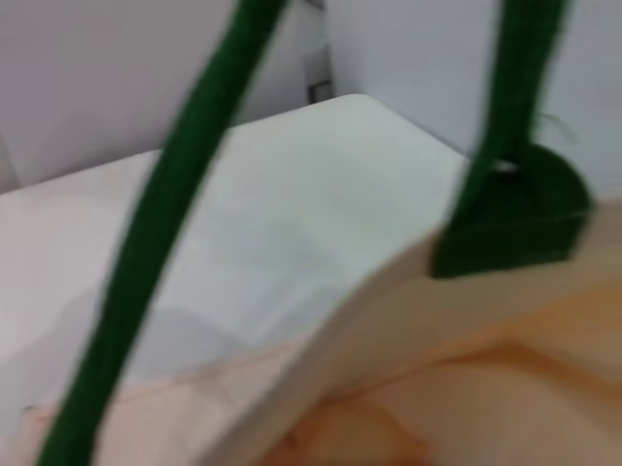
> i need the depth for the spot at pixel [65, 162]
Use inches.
It's 25.5 in away.
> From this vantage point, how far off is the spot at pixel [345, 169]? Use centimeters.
I'd estimate 60.0 cm.
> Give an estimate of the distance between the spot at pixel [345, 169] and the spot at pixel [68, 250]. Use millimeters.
Looks like 272 mm.
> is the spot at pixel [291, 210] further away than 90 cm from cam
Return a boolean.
false
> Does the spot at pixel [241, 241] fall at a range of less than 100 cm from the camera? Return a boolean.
true
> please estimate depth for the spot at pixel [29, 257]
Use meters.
That's 0.517 m.
